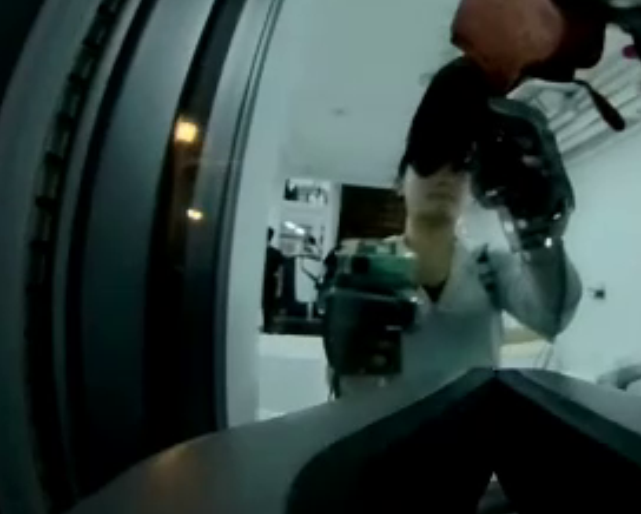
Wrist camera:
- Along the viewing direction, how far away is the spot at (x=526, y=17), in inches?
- It's about 4.7 in away.
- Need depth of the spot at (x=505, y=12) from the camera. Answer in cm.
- Maybe 12.3 cm.
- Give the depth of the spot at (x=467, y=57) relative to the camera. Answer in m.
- The depth is 0.148 m.
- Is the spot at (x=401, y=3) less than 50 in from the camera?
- Nope.
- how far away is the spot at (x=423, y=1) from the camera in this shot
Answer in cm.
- I'd estimate 180.3 cm.
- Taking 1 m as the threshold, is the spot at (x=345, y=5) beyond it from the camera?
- Yep.
